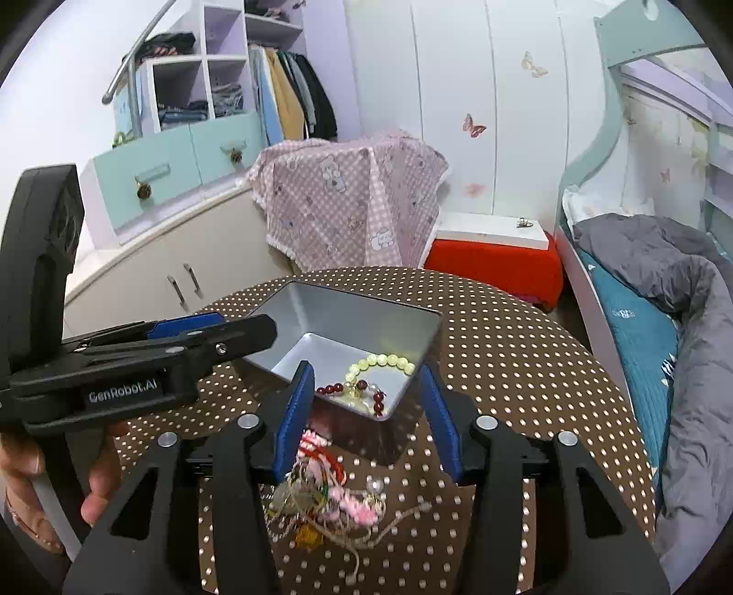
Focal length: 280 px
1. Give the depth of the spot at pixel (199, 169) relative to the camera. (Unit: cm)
~77.7 centimetres
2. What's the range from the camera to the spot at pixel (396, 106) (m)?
~1.226 metres
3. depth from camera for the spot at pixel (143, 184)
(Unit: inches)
~23.3 inches
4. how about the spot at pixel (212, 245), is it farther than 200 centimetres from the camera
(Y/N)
N
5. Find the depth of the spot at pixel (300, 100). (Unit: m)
~1.043 metres
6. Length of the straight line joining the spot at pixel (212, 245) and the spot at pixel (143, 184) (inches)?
~12.5 inches
